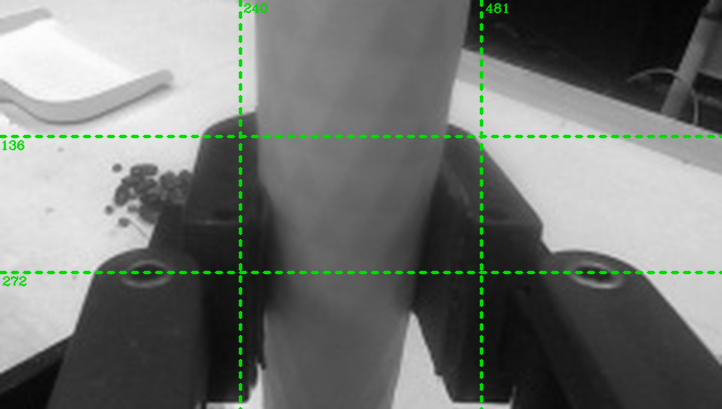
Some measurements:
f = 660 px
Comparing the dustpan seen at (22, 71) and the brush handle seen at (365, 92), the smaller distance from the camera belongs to the brush handle.
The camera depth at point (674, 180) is 18 inches.
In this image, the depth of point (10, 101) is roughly 17 inches.
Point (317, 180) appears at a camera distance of 3 inches.
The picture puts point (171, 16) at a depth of 23 inches.
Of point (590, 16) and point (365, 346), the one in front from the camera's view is point (365, 346).
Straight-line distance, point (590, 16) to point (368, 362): 75 inches.
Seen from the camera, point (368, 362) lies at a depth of 4 inches.
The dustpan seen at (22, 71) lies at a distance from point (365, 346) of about 19 inches.
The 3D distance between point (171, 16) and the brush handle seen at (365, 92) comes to 22 inches.
